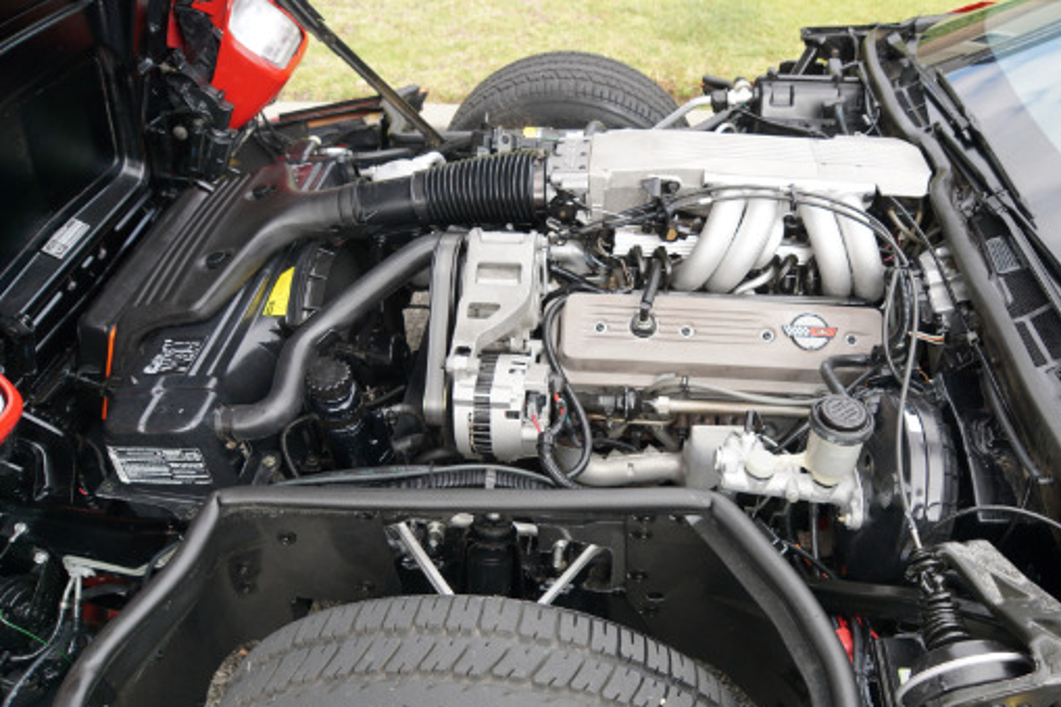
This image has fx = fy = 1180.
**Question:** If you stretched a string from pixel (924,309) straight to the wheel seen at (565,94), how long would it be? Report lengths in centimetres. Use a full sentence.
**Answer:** A string stretched from pixel (924,309) to the wheel seen at (565,94) would measure 135 centimeters.

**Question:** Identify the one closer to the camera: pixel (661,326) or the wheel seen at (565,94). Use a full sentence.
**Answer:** For pixel (661,326) versus the wheel seen at (565,94), closer to the camera is pixel (661,326).

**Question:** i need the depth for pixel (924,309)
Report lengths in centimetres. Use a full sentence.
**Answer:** Relative to the camera, pixel (924,309) sits at a depth of 189 centimeters.

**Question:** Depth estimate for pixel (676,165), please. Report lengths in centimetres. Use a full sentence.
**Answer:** From the lens, pixel (676,165) is about 204 centimeters away.

